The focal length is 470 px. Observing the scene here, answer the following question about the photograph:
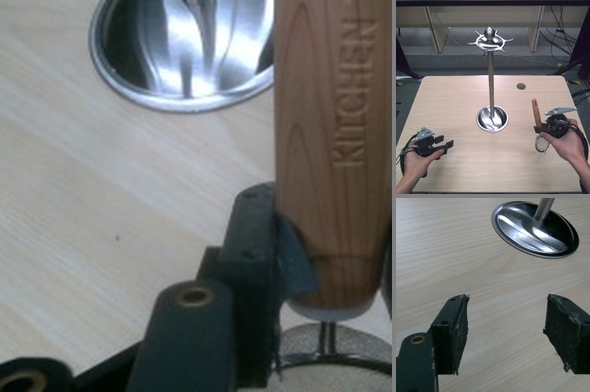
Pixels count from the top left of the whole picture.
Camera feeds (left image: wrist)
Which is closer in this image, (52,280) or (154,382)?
(154,382)

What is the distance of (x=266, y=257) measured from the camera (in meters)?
0.076

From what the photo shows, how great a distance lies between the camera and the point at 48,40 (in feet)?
1.097

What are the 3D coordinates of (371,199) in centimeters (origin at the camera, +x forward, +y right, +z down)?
(8.1, 3.2, 0.1)

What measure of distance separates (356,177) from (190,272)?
0.167 m

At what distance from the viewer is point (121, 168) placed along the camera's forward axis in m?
0.275

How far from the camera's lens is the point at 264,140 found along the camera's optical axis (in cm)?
25.9

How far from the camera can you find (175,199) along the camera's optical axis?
258 mm

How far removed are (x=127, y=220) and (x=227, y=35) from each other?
128mm

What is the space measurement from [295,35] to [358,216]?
34 millimetres

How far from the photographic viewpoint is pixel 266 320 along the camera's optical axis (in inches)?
2.98

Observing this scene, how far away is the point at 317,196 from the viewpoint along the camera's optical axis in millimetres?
83

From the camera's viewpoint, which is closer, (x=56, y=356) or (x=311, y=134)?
(x=311, y=134)

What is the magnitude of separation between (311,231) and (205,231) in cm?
16.0

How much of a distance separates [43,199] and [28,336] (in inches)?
2.93

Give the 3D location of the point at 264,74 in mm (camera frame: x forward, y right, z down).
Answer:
(273, 40, -72)

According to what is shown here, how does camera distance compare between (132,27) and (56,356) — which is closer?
(56,356)

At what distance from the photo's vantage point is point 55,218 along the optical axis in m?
0.273

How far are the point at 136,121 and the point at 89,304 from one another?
0.352 feet

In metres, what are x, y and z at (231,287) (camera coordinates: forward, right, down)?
(0.075, 0.006, 0.015)

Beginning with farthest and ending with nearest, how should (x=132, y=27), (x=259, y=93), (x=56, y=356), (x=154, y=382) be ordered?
(x=132, y=27) > (x=259, y=93) > (x=56, y=356) > (x=154, y=382)

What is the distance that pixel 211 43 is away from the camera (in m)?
0.289

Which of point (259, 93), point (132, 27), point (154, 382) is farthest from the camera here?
point (132, 27)
